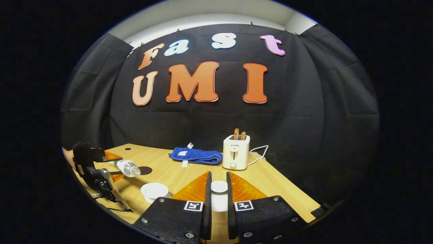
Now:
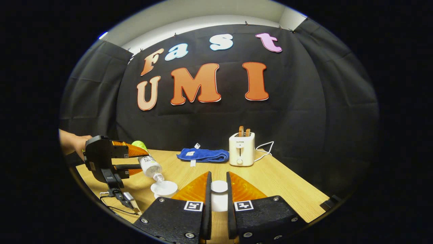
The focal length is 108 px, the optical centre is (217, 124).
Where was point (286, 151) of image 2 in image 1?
[280, 156]
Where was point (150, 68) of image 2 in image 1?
[148, 63]
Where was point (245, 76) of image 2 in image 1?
[244, 77]
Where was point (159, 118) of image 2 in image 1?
[153, 114]
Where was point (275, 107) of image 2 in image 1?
[273, 111]
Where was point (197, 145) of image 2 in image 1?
[190, 144]
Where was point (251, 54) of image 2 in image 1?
[253, 55]
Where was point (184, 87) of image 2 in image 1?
[181, 84]
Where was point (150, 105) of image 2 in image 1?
[144, 100]
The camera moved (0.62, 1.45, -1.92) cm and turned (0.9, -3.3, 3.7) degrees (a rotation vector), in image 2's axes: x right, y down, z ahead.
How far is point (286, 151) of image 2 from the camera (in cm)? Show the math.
In image 1: (280, 156)
Lens distortion: too large to triangulate
Depth by eye: about 58.9 cm
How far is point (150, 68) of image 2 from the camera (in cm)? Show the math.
In image 1: (148, 63)
Lens distortion: too large to triangulate
Depth by eye: about 75.9 cm
